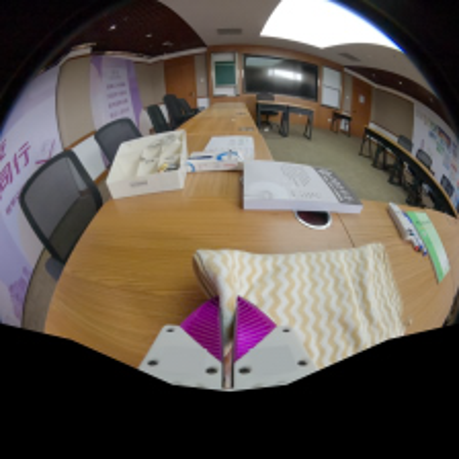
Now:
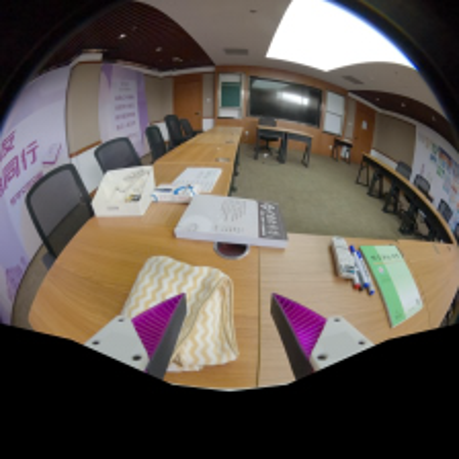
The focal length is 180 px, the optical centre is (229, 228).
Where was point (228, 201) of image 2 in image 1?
[285, 166]
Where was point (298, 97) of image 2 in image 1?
[290, 73]
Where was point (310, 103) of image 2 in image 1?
[304, 78]
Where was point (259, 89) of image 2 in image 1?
[252, 66]
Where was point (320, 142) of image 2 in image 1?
[319, 115]
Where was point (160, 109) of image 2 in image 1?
[153, 93]
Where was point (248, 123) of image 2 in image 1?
[246, 100]
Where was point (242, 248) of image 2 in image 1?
[323, 216]
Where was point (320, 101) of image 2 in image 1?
[316, 76]
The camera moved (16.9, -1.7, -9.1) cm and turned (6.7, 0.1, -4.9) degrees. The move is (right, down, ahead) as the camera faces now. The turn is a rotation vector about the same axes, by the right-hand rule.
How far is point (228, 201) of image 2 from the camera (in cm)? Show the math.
In image 1: (285, 166)
Lens distortion: too large to triangulate
Depth ≈ 56.6 cm
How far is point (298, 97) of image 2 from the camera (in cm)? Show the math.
In image 1: (290, 73)
Lens distortion: too large to triangulate
Depth ≈ 391.2 cm
